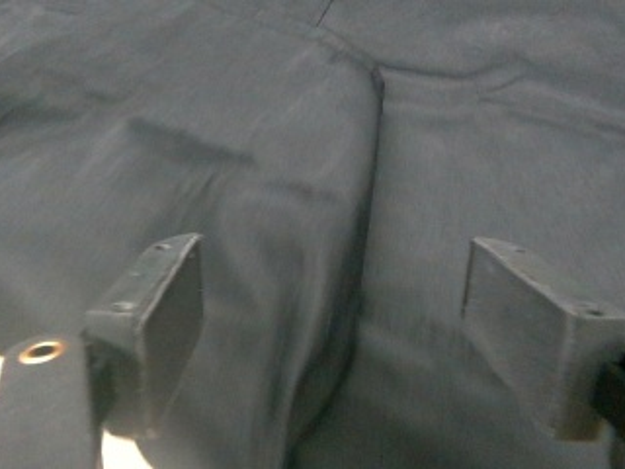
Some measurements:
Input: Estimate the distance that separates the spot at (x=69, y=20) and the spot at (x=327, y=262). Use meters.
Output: It comes to 0.226 m.
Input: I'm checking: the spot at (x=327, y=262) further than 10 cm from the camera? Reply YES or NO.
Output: YES
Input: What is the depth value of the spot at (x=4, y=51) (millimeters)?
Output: Roughly 243 mm from the viewpoint.
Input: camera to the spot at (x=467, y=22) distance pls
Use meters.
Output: Roughly 0.215 m.
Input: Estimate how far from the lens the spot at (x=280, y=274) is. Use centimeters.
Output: Estimated at 15.8 cm.
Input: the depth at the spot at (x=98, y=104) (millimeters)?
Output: 212 mm from the camera.
